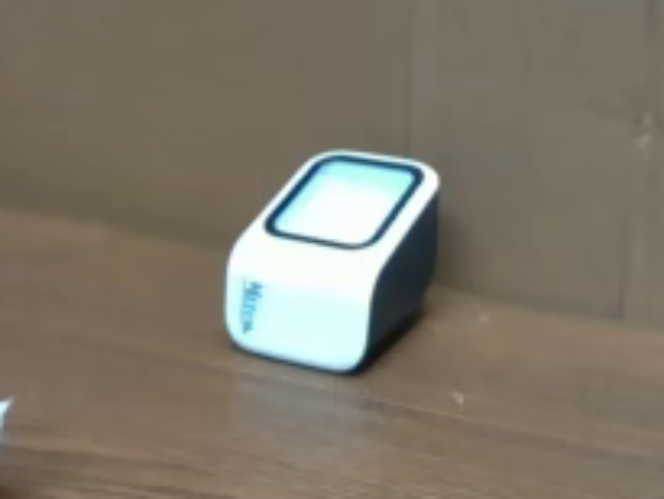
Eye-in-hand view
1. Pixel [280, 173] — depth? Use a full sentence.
Looking through the camera, pixel [280, 173] is about 73.5 centimeters away.
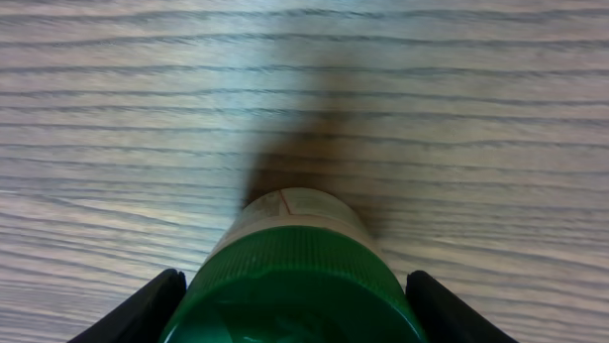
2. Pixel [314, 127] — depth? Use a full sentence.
Looking through the camera, pixel [314, 127] is about 13.7 centimeters away.
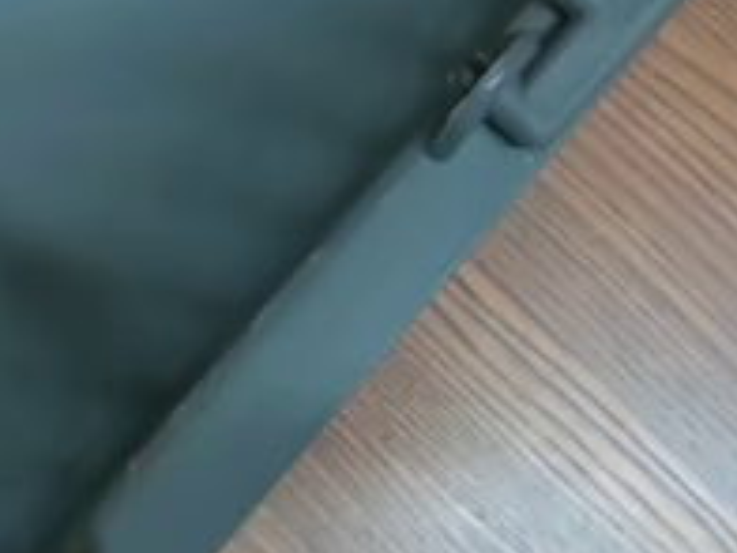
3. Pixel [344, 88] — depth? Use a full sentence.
Looking through the camera, pixel [344, 88] is about 41.1 centimeters away.
